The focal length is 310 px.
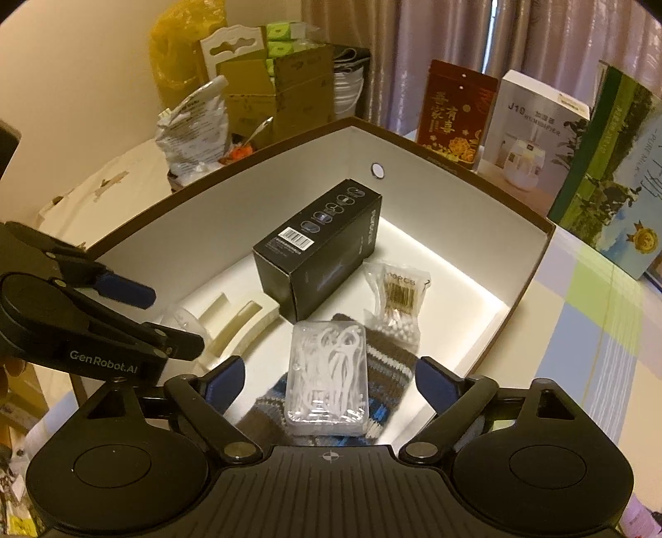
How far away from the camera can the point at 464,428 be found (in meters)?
0.064

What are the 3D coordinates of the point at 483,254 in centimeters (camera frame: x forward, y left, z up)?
(28.4, -15.2, 3.1)

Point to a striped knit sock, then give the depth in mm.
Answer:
(391, 364), 240 mm

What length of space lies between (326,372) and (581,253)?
16.20 inches

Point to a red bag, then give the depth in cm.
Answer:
(451, 116), 39.5 cm

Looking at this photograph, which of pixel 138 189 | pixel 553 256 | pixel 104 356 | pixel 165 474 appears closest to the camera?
pixel 165 474

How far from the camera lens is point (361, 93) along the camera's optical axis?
1.332 meters

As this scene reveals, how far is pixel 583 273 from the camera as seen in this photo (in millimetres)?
324

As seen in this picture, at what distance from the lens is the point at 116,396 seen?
0.069 meters

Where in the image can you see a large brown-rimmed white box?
(534, 265)

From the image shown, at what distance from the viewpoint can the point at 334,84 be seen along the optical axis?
1110 mm

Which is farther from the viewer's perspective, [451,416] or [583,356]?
[583,356]

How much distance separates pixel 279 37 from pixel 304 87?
0.298 m

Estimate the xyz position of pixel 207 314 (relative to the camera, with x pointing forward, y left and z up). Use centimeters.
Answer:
(24.7, 10.6, -2.4)

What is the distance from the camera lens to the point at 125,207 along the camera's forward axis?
2.855ft

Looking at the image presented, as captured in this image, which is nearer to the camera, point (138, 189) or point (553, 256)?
point (553, 256)

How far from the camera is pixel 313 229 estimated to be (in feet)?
0.810

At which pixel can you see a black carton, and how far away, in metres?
(319, 248), 0.237 metres

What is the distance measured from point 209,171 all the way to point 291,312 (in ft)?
2.514

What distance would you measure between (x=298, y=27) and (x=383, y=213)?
1078mm

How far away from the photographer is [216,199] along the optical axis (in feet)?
0.840
